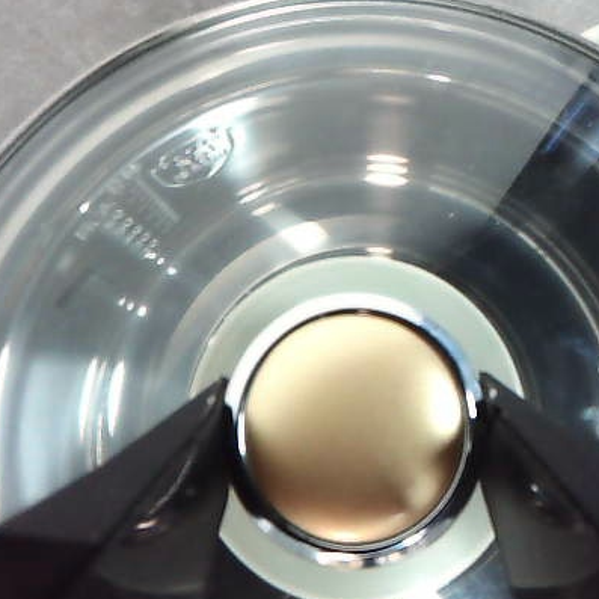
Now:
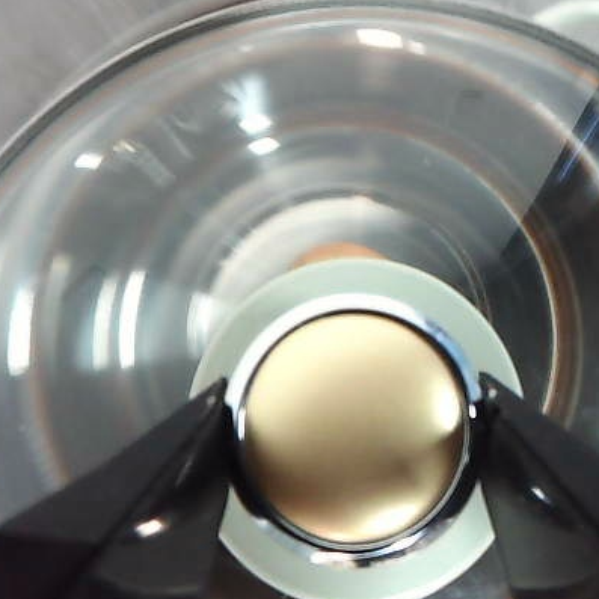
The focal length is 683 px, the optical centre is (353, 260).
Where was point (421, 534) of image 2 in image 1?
moved
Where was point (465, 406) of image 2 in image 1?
moved
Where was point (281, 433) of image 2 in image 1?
moved
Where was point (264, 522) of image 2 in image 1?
moved
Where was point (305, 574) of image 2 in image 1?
moved
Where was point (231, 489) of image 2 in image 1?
on the gripper
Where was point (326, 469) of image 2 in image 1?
moved
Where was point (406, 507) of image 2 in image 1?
moved
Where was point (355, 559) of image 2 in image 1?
moved
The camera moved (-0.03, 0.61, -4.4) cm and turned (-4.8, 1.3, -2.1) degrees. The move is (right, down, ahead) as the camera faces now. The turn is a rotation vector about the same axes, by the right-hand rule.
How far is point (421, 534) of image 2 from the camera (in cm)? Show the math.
Match in image 1: it moved, so can't triangulate
Depth by eye ≈ 11.1 cm
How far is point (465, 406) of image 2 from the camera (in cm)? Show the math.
Match in image 1: it moved, so can't triangulate
Depth by eye ≈ 11.4 cm
